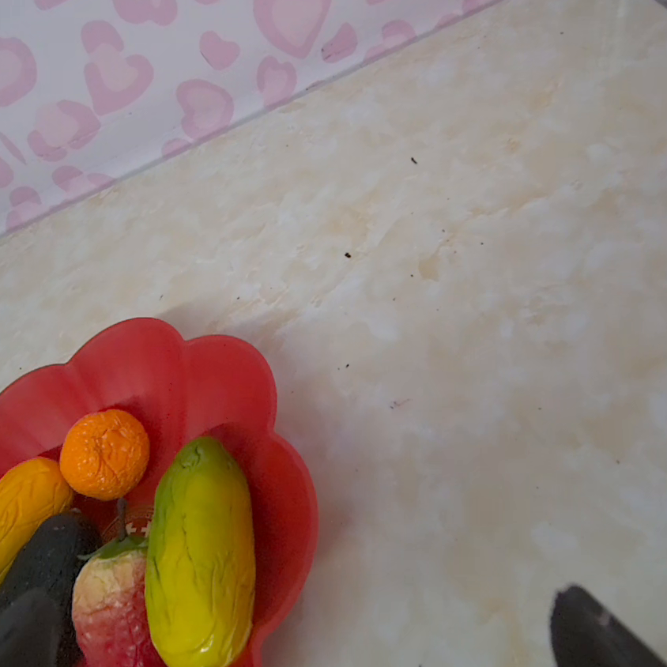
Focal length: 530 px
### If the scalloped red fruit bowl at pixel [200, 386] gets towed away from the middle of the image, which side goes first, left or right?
Left.

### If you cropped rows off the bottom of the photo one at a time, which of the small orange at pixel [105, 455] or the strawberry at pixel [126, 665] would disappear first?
The strawberry.

